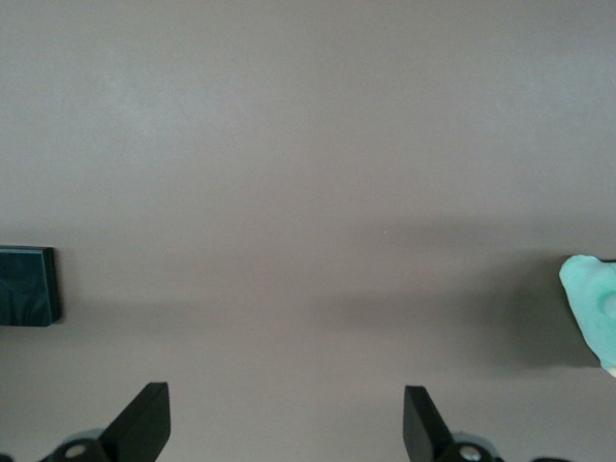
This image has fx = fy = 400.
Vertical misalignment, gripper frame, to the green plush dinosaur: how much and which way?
up: 0.3 cm

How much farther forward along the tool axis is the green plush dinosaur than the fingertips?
18.4 cm

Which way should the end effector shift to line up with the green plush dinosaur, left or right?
right

